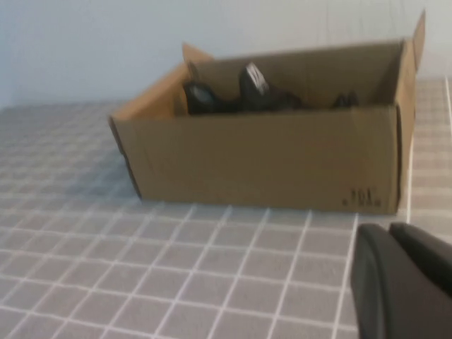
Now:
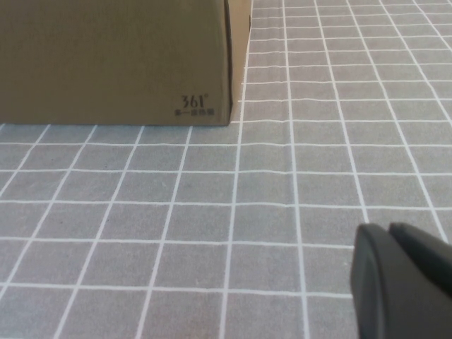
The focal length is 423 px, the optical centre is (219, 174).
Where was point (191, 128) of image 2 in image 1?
[357, 214]
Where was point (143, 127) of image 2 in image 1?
[310, 212]
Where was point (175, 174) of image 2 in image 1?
[344, 262]
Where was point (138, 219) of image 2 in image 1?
[311, 303]
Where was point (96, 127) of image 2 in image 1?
[269, 211]
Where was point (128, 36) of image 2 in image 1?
[306, 139]
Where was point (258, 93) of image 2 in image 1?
[425, 183]
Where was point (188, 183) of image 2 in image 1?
hidden
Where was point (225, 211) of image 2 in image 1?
hidden
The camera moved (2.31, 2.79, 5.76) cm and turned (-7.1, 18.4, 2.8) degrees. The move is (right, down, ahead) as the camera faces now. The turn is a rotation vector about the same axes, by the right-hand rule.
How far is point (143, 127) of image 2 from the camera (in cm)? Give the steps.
Same point in image 1: (310, 212)
Lens distortion: small
With the camera's turn undone = (310, 212) rotated by (7.1, -18.4, -2.8) degrees = (173, 158)
Parallax in y = 158 - 127 = 31 px
Pixels from centre = 158 - 174 = -16 px
Depth = (focal length * move down - pixels from centre * move ahead) / parallax = (423 * 2.79 - (-16) * 5.76) / 31 = (1180.17 - (-92.16)) / 31 = 1272.33 / 31 = 41.0 cm
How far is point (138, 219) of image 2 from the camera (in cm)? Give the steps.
Same point in image 1: (311, 303)
Lens distortion: small
With the camera's turn undone = (311, 303) rotated by (7.1, -18.4, -2.8) degrees = (177, 244)
Parallax in x = 177 - 138 = 39 px
Pixels from centre = 177 - 219 = -42 px
Depth = (focal length * move right - pixels from centre * move ahead) / parallax = (423 * 2.31 - (-42) * 5.76) / 39 = (977.13 - (-241.92)) / 39 = 1219.05 / 39 = 31.3 cm
